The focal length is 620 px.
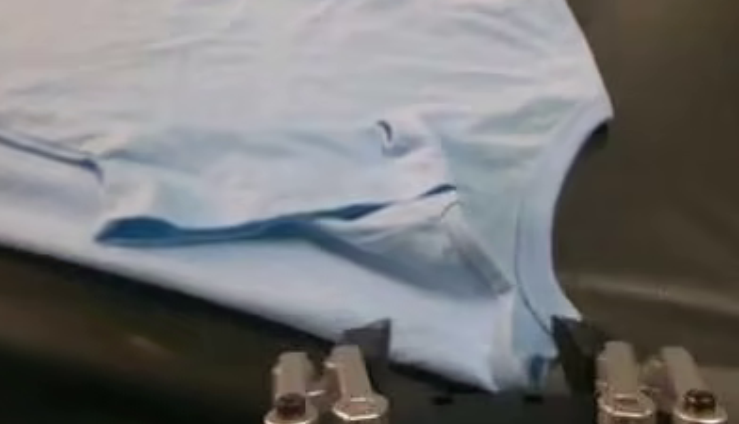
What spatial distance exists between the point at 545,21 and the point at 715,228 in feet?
0.637

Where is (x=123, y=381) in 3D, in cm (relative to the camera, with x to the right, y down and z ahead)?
(-10.9, 7.6, 29.5)

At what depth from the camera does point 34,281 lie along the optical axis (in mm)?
337

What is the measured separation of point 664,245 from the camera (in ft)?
1.011

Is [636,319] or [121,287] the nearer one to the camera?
[636,319]

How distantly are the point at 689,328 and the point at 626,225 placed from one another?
0.066 metres

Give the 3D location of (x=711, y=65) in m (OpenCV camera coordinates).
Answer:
(0.239, -0.103, 0.404)

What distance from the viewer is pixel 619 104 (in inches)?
15.17

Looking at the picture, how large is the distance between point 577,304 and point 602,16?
267mm

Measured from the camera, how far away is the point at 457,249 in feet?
0.906

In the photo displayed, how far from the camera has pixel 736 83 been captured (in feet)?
1.277

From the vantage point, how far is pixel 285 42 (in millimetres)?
446

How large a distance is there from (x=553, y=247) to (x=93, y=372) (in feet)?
0.744

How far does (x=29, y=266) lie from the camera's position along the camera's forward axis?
342 millimetres

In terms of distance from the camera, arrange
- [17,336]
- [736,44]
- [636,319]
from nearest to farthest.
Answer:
[636,319] → [17,336] → [736,44]

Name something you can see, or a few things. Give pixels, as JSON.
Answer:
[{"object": "T-shirt", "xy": [217, 78]}]

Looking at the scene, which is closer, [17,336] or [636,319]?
[636,319]

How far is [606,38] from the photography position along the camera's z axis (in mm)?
433
